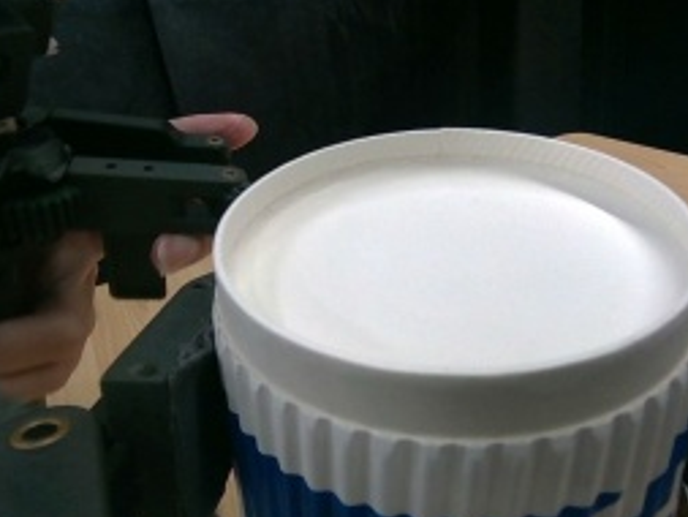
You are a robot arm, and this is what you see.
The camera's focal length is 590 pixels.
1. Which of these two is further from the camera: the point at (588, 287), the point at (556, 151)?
The point at (556, 151).
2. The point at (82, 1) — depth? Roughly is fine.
105 centimetres.
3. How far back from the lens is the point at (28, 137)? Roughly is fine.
17 centimetres.
